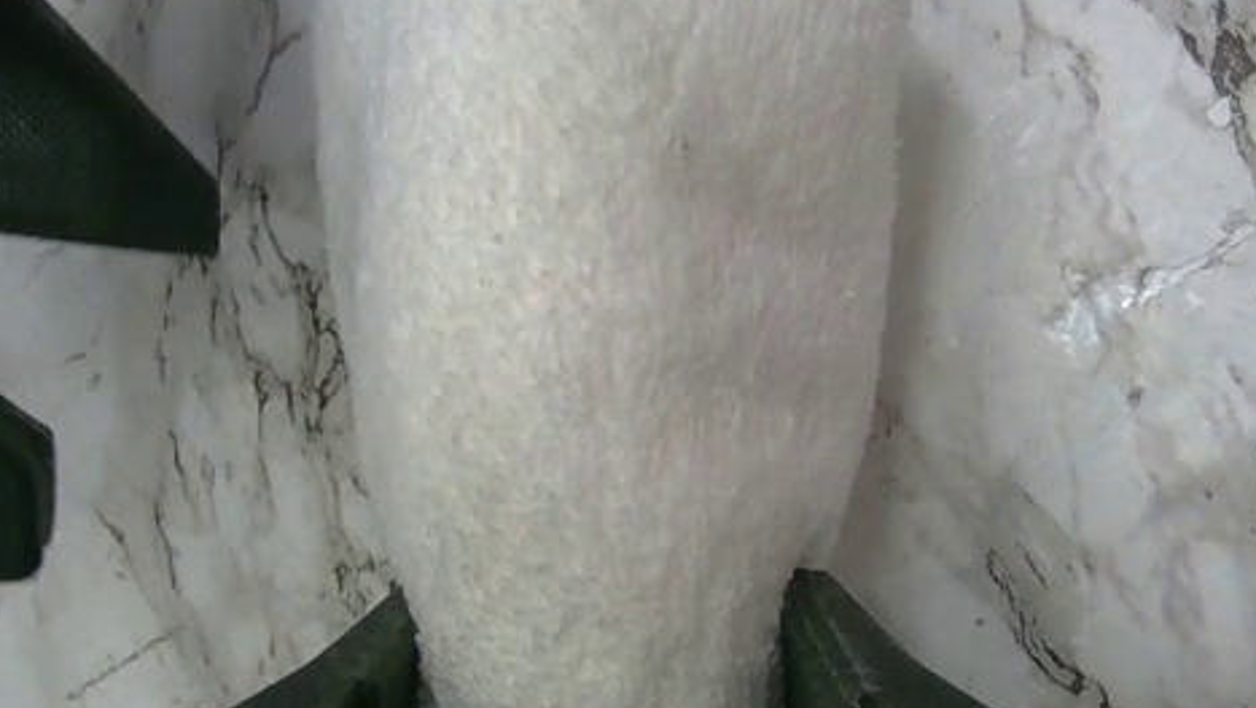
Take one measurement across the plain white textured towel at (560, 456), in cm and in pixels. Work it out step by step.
Physical span ≈ 5.6 cm
Edges: (361, 456), (859, 456)
Apparent span = 859 - 361 = 498 px
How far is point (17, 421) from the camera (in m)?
0.097
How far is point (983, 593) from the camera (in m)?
0.157
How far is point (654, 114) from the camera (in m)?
0.118
